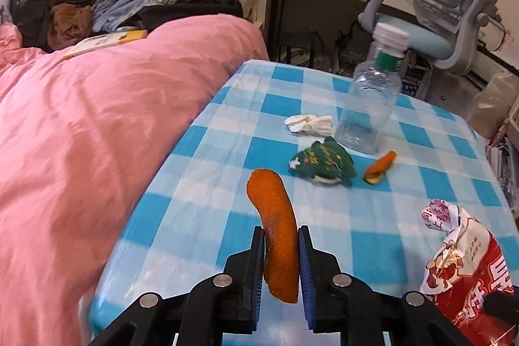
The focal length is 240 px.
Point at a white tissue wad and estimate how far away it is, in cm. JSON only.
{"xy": [309, 124], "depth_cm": 29.7}
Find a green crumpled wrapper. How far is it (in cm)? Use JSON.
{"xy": [325, 163], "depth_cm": 24.2}
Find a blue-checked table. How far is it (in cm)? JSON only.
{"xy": [417, 224], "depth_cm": 22.5}
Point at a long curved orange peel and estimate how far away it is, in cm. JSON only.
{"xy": [270, 201], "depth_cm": 12.7}
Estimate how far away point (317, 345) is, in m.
0.138
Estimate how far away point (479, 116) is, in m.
0.672
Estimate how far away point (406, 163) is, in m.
0.293
